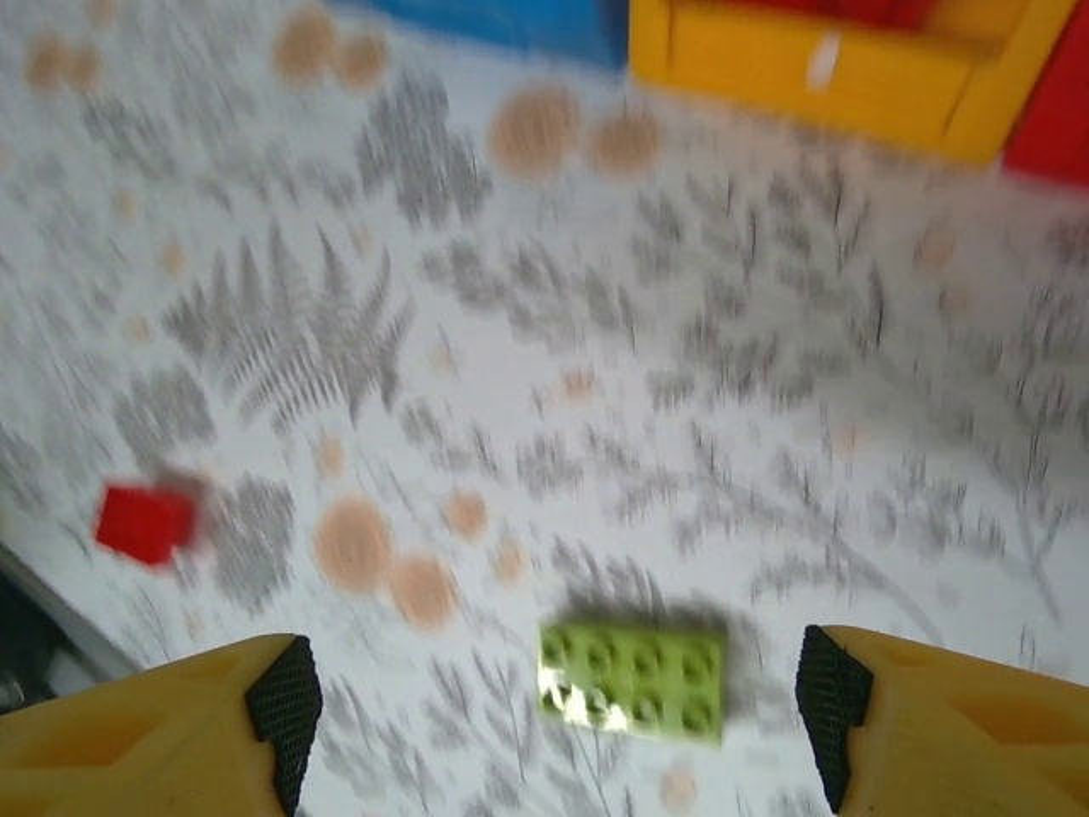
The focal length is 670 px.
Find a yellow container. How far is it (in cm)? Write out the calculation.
Location: (943, 89)
Opposite edges: (647, 81), (1033, 81)
Apparent span = 1033 − 647 = 386 px
True span ≈ 11.2 cm
Depth = focal length × true span ÷ apparent span = 670 × 11.2 ÷ 386 = 19.4 cm
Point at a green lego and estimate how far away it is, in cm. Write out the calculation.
Location: (610, 679)
Opposite edges: (538, 674), (722, 688)
Apparent span = √((722 − 538)² + (688 − 674)²) = 185 px
True span ≈ 6.2 cm
Depth = focal length × true span ÷ apparent span = 670 × 6.2 ÷ 185 = 22.5 cm
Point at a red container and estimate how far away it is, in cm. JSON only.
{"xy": [1049, 145], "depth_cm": 17.7}
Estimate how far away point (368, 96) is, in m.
0.315
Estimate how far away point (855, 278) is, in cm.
22.6
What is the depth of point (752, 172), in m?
0.243
